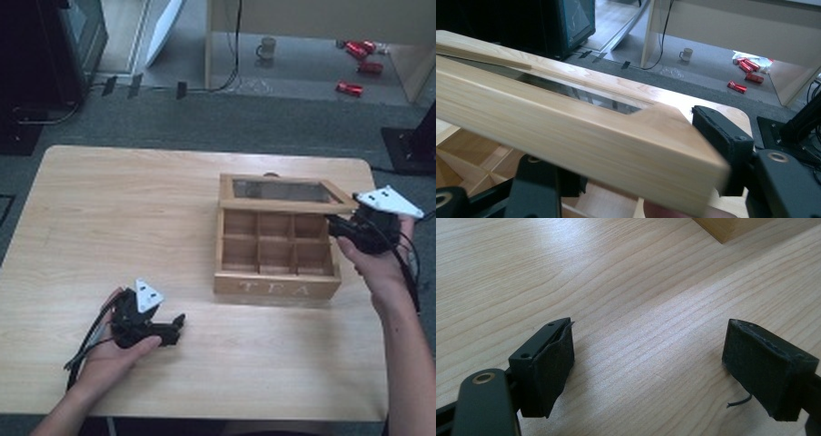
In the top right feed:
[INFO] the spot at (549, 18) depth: 141 cm
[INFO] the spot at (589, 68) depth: 166 cm
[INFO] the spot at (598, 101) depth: 28 cm
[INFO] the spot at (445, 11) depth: 122 cm
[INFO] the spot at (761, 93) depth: 164 cm
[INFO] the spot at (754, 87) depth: 169 cm
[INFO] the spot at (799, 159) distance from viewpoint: 114 cm
